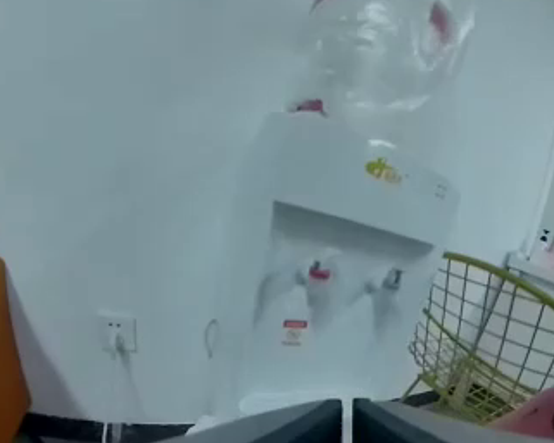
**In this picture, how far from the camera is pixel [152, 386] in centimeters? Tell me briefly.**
The range from the camera to pixel [152, 386] is 56.6 cm.

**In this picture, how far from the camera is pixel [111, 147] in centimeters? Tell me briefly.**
The range from the camera to pixel [111, 147] is 48.6 cm.

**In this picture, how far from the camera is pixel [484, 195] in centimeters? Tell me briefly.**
The range from the camera to pixel [484, 195] is 70.3 cm.

